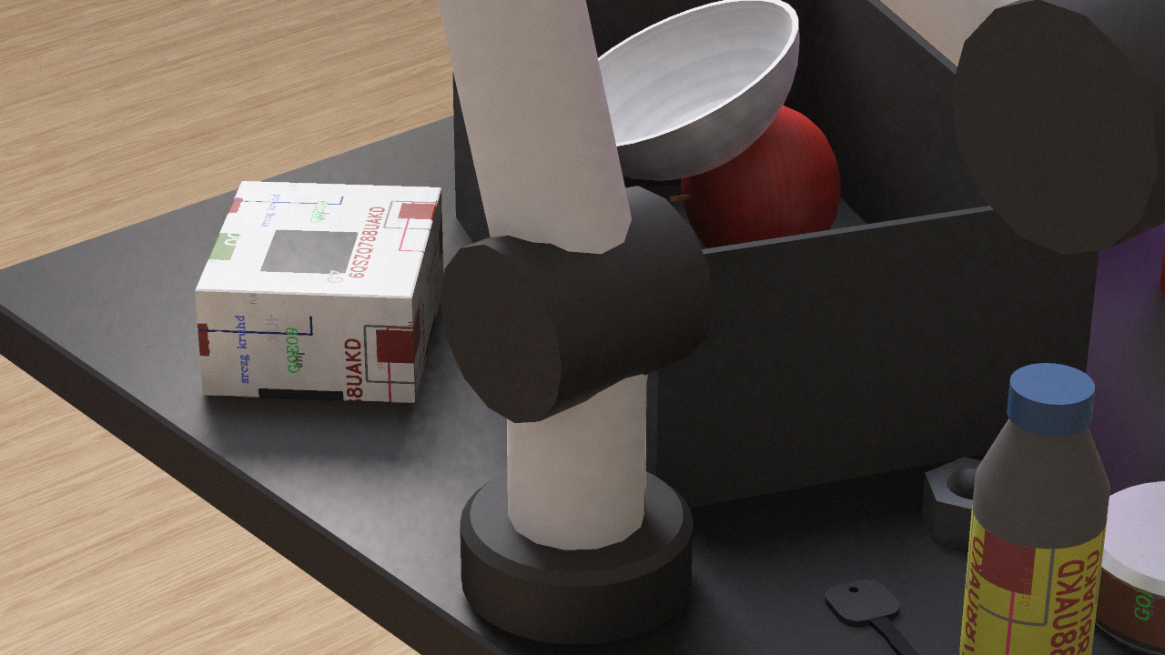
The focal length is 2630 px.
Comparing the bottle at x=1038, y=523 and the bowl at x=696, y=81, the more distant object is the bowl.
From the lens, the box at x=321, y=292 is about 1169 mm away.
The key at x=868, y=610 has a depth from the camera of 1043 mm.
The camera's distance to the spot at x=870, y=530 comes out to 1100 mm.
